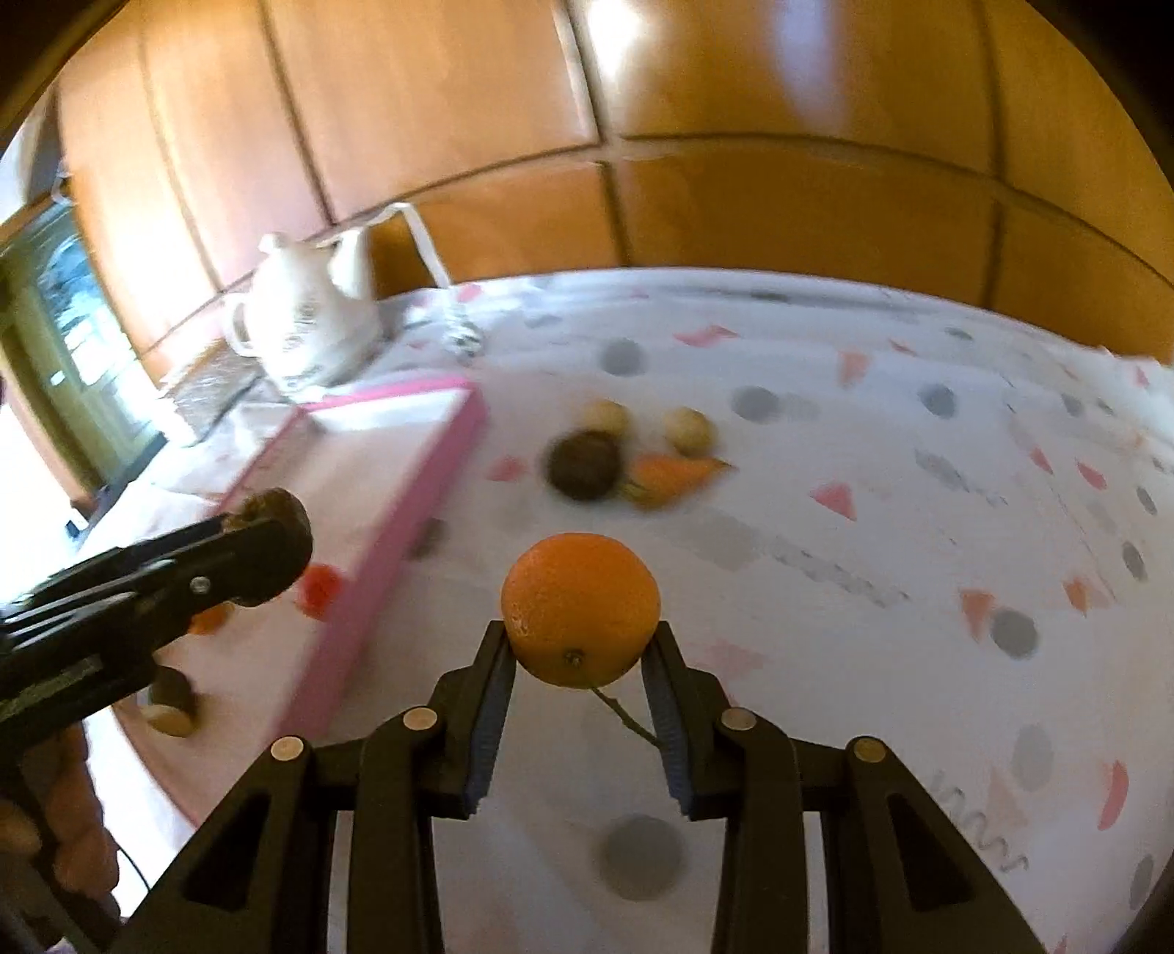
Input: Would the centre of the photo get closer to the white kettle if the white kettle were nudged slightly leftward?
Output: No
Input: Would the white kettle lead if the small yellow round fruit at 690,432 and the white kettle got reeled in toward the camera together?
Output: No
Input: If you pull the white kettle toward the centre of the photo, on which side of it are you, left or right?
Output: Right
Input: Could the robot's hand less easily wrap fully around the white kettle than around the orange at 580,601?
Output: Yes
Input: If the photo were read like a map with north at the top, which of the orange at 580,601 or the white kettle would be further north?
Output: The white kettle
